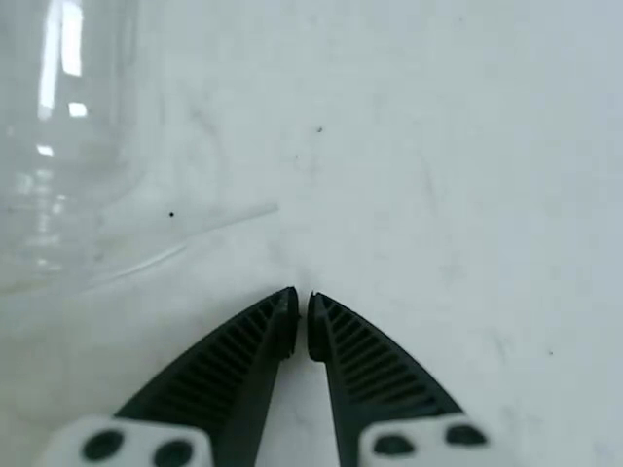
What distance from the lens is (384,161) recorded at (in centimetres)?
17.1

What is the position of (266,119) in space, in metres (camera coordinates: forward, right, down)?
(0.157, -0.019, -0.041)

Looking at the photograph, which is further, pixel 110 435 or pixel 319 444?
pixel 319 444

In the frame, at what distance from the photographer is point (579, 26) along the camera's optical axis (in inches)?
8.64

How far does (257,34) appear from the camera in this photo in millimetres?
159

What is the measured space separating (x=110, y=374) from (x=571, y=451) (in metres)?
0.176

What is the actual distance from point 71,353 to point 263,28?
127 millimetres

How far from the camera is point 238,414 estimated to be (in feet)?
0.288

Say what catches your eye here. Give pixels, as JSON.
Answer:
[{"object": "clear bottle", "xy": [58, 145]}]

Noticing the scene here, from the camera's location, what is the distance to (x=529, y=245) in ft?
0.613

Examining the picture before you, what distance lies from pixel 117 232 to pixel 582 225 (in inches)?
7.54

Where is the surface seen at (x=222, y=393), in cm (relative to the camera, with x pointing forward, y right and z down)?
(9.2, -2.0, 3.3)

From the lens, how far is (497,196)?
0.186 meters

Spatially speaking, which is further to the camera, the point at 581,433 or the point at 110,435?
the point at 581,433

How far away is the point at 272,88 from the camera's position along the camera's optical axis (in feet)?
0.522

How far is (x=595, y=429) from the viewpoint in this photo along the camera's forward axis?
0.594 feet

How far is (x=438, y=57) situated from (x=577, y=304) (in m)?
0.121

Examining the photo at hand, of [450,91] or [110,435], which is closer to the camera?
[110,435]
